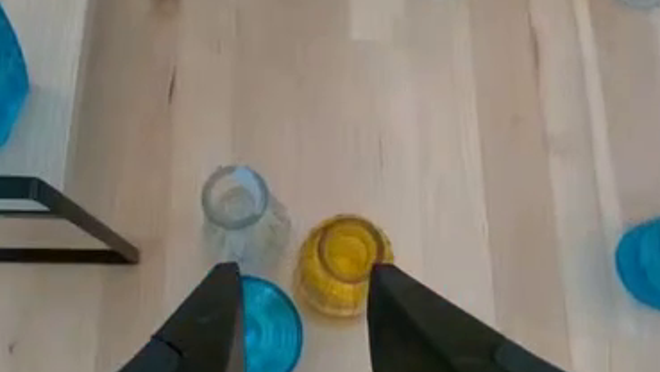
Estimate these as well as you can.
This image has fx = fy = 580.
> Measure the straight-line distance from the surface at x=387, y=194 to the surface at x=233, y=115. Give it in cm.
Approximately 14 centimeters.
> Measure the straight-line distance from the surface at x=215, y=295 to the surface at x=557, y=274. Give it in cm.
Approximately 39 centimeters.
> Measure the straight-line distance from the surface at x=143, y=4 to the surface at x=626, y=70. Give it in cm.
Approximately 39 centimeters.
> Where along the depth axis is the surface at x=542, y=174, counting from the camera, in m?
The depth is 0.46 meters.
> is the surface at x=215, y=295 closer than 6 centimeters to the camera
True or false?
false
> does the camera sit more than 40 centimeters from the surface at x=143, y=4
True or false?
true
